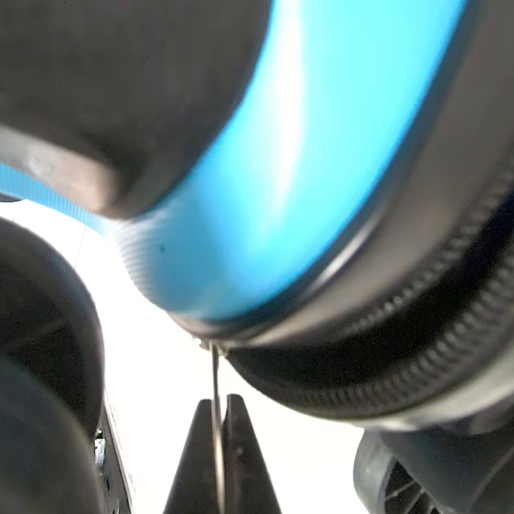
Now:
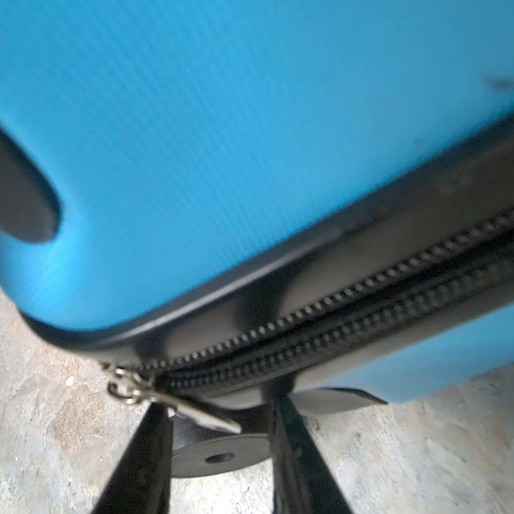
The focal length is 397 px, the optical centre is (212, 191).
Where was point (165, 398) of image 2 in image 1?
moved
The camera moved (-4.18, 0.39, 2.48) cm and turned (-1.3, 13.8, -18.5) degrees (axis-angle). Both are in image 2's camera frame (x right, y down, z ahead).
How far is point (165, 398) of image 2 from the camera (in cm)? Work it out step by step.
Same point in image 1: it moved, so can't triangulate
Estimated depth: about 7.5 cm
